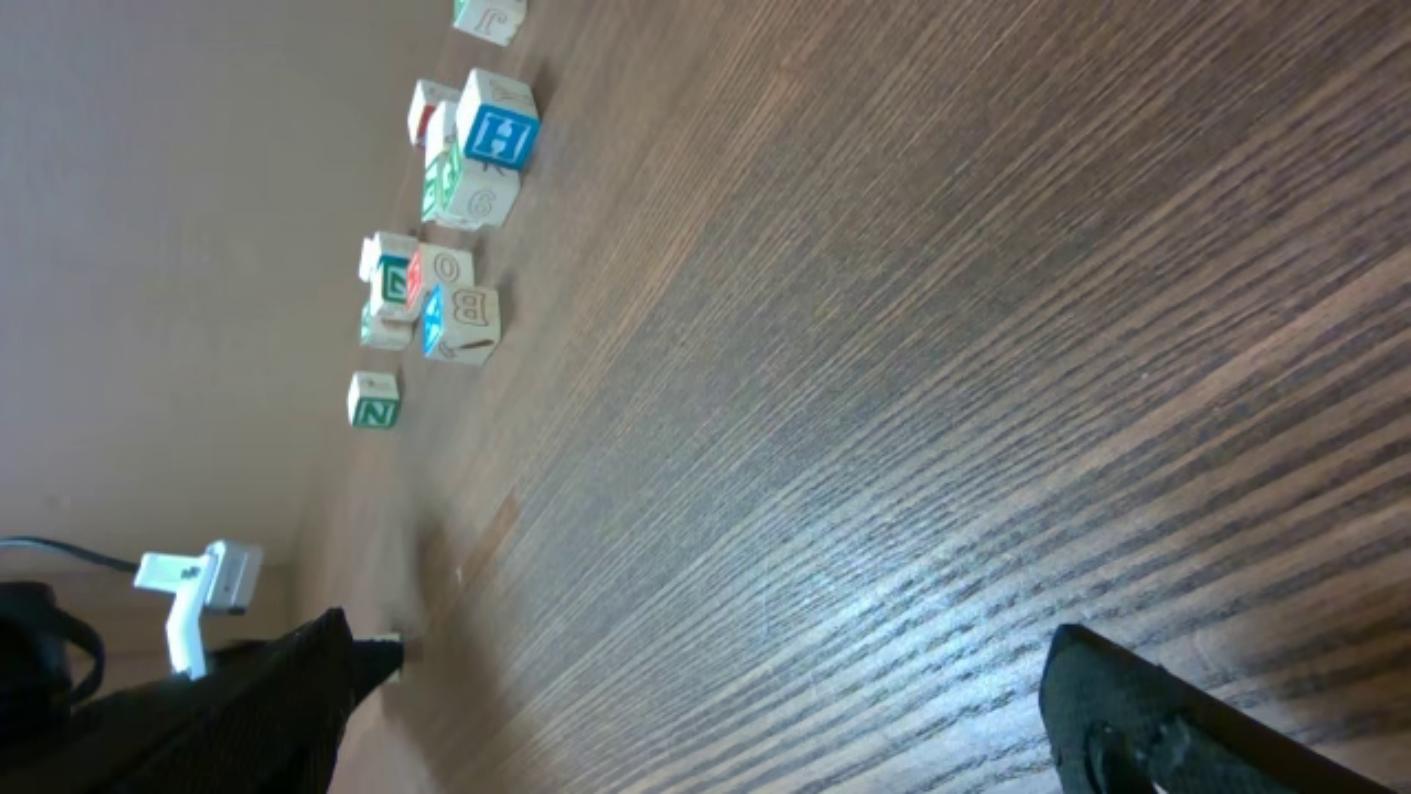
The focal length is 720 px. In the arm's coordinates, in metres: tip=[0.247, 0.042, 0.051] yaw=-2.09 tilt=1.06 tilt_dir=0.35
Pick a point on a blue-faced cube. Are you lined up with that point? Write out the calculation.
Blue-faced cube: pixel (497, 113)
Going straight down, the gripper lands at: (980, 618)
Error right in the picture ≈ -0.223 m
Error up in the picture ≈ 0.202 m
Picture right, in the arm's axes = (cos(yaw), sin(yaw)) = (cos(-2.09), sin(-2.09)) = (-0.496, -0.868)
Picture up, in the arm's axes = (-sin(yaw), cos(yaw)) = (0.868, -0.496)
Move = error right × picture right + error up × picture up = -0.223 × (-0.496, -0.868) + 0.202 × (0.868, -0.496) = (0.286, 0.093) m
New position = tip + move = (0.247, 0.042) + (0.286, 0.093) = (0.533, 0.135) m
Distance to move = √(0.286² + 0.093²) = 0.301 m
Lined up (within 0.02 m)? 0.301 ≥ 0.02, so no
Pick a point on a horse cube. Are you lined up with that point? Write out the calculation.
Horse cube: pixel (457, 323)
Going straight down, the gripper lands at: (980, 618)
Error right in the picture ≈ -0.260 m
Error up in the picture ≈ 0.109 m
Picture right, in the arm's axes = (cos(yaw), sin(yaw)) = (cos(-2.09), sin(-2.09)) = (-0.496, -0.868)
Picture up, in the arm's axes = (-sin(yaw), cos(yaw)) = (0.868, -0.496)
Move = error right × picture right + error up × picture up = -0.260 × (-0.496, -0.868) + 0.109 × (0.868, -0.496) = (0.224, 0.172) m
New position = tip + move = (0.247, 0.042) + (0.224, 0.172) = (0.471, 0.214) m
Distance to move = √(0.224² + 0.172²) = 0.282 m
Lined up (within 0.02 m)? 0.282 ≥ 0.02, so no
